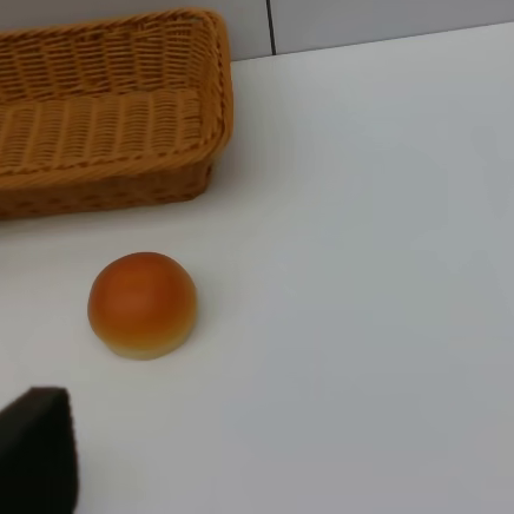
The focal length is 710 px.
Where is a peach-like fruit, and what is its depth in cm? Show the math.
Pixel: (142, 304)
Edges: (89, 305), (197, 305)
Size in the image = 197 - 89 = 108 px
Actual size ≈ 6.5 cm
Depth = focal length · actual size / size in the image = 710 · 6.5 / 108 = 42.7 cm
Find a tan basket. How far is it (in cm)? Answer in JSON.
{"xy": [60, 138], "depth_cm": 59.1}
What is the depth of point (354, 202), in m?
0.527
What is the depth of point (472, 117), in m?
0.581
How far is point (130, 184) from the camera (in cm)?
50.9
